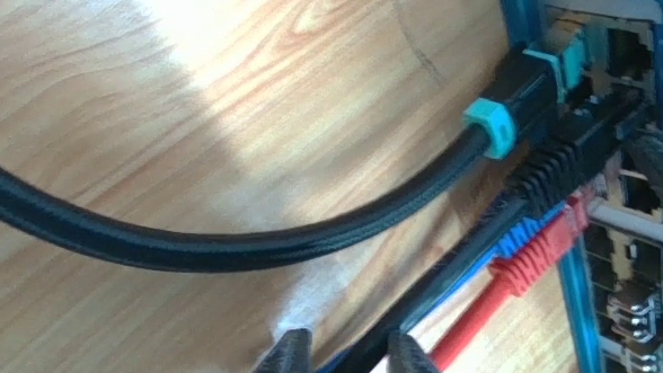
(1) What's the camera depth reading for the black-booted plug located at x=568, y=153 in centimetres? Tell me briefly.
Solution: Close to 15.3 cm.
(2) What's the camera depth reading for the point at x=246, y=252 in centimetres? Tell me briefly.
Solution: Close to 11.7 cm.
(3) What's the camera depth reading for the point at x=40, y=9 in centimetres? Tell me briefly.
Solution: Close to 10.2 cm.
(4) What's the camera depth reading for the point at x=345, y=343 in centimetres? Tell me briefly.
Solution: Close to 16.6 cm.
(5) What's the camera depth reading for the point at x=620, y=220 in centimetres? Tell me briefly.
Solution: Close to 19.2 cm.
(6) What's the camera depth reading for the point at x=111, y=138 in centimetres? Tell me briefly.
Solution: Close to 11.4 cm.
